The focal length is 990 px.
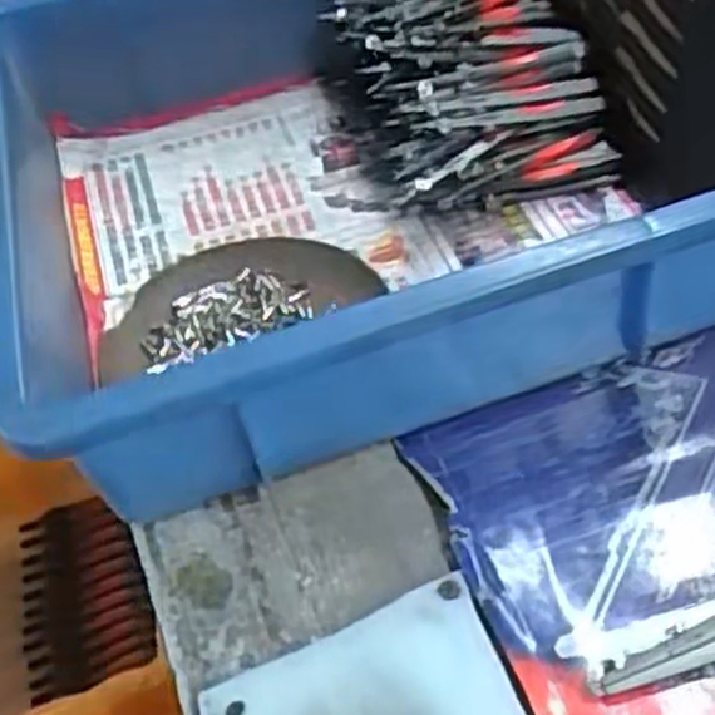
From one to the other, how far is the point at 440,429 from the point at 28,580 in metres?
0.546

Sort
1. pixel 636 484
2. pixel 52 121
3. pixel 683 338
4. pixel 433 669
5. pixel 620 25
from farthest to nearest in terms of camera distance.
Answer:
pixel 52 121
pixel 620 25
pixel 683 338
pixel 636 484
pixel 433 669

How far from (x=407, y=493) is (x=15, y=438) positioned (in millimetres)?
135

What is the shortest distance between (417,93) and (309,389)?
19.2cm

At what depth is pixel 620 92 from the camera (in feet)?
1.541

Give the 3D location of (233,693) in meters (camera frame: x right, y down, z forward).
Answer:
(-0.038, 0.106, 0.319)

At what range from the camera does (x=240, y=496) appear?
0.373 metres

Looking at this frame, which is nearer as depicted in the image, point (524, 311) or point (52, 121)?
point (524, 311)

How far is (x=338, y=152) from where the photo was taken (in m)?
0.506

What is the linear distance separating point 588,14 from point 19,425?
1.078ft

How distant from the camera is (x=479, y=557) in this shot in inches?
13.35

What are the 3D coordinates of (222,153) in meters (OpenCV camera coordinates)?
(-0.069, -0.106, 0.527)

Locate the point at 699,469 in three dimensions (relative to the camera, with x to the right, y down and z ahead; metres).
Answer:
(0.126, 0.042, 0.353)

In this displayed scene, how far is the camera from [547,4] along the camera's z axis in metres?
0.503

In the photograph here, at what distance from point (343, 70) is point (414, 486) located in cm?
25.1

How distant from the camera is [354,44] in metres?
0.510

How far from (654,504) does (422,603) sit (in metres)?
0.092

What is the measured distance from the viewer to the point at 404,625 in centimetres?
32.3

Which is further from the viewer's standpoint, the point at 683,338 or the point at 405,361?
the point at 683,338

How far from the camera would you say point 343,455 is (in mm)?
379

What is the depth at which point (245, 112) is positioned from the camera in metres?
0.543

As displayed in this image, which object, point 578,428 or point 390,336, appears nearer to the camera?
point 390,336

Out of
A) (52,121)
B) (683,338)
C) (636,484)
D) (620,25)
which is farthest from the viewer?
(52,121)
